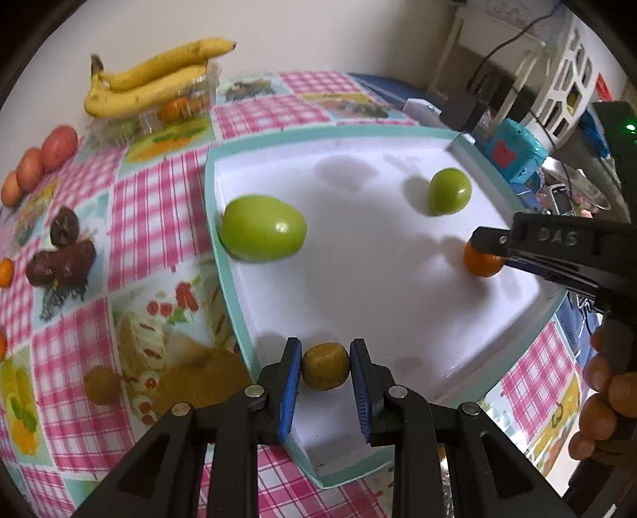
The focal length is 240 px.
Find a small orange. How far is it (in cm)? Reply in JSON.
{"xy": [483, 265], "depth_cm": 15.6}
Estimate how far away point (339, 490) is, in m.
0.101
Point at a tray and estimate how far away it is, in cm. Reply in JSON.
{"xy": [379, 272], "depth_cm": 16.2}
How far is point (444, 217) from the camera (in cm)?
19.6
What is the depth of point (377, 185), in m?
0.198
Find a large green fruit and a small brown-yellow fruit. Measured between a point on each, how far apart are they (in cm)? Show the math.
Large green fruit: pixel (259, 227), depth ≈ 12.4 cm
Small brown-yellow fruit: pixel (326, 362), depth ≈ 11.0 cm
Gap in the image plane ≈ 7.5 cm
Depth gap = 12.4 - 11.0 = 1.4 cm
Straight-line distance = √(gap in the image plane² + depth gap²) = √(7.5² + 1.4²) = 7.6 cm
